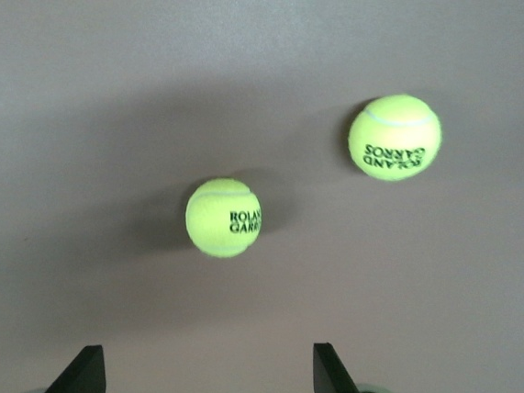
How far off is the tennis ball near (394,137) from the hand's fingertips? In millimetres, please.
=> 206 mm
